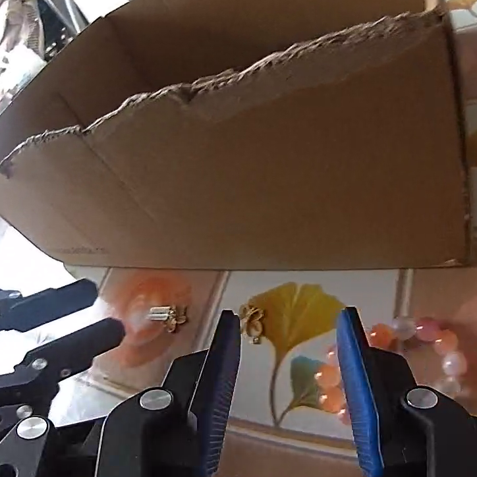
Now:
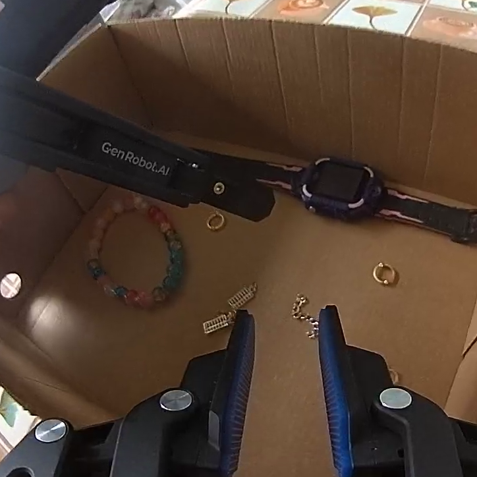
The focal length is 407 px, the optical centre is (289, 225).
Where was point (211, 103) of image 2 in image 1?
[197, 44]
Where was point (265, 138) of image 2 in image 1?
[247, 54]
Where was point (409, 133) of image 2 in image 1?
out of view
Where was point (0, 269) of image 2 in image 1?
hidden
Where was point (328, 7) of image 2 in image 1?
out of view
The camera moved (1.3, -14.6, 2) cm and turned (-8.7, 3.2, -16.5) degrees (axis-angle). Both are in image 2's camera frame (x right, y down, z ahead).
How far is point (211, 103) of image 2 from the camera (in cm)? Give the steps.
In image 1: (197, 44)
Lens distortion: too large to triangulate
Depth: about 28.7 cm
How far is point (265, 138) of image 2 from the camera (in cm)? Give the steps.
In image 1: (247, 54)
Lens distortion: too large to triangulate
Depth: about 29.2 cm
